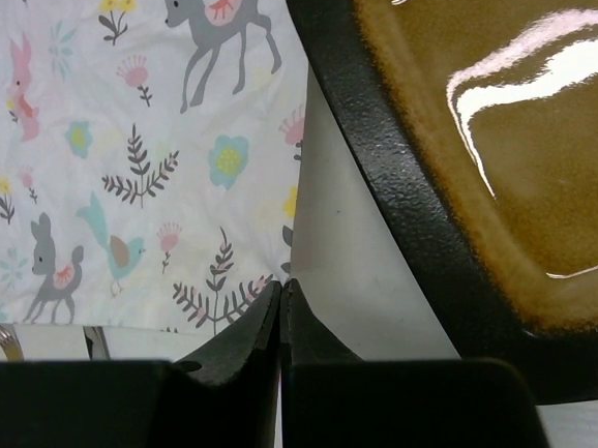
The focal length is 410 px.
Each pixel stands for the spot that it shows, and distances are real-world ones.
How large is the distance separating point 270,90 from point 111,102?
0.119 metres

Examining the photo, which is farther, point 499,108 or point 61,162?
point 61,162

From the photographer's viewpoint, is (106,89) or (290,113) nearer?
(290,113)

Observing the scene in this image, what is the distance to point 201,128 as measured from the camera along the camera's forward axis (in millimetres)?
223

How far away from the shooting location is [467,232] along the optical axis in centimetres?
14.5

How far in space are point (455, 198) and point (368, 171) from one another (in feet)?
0.109

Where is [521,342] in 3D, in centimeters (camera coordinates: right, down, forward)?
(7.5, 4.0, 13.5)

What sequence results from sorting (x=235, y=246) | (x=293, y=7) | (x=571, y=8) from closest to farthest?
(x=571, y=8), (x=293, y=7), (x=235, y=246)

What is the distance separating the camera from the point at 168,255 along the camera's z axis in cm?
24.1

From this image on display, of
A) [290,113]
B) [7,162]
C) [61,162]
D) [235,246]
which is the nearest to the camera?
[290,113]

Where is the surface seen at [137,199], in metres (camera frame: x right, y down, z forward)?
(-0.099, -0.015, 0.251)

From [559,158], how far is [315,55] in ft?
0.321

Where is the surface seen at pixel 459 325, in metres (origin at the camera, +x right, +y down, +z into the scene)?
(0.057, 0.036, 0.144)

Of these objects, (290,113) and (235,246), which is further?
(235,246)

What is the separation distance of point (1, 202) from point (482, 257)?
36.4 cm

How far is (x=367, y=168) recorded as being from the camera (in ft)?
0.517

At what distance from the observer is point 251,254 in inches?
8.28

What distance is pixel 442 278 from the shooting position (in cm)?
14.7

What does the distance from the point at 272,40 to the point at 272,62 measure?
0.41 inches

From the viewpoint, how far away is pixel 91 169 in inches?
10.66

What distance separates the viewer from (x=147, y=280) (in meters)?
0.251

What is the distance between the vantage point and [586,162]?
0.135 metres
